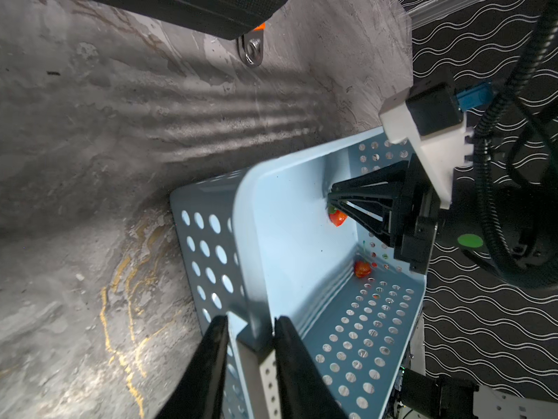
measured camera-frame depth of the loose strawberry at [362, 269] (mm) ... 353
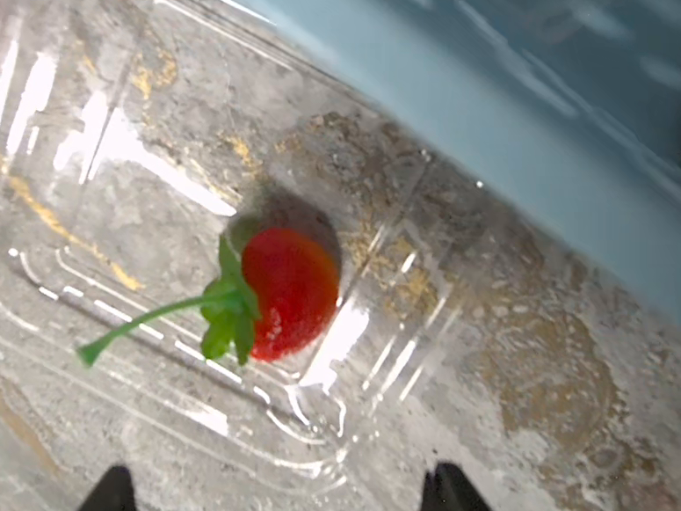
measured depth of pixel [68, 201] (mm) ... 134
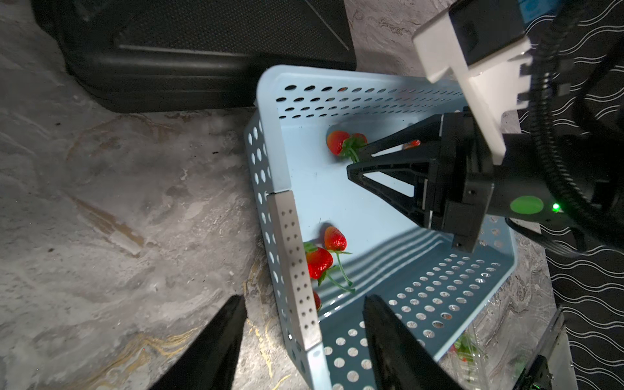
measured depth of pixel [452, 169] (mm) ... 160
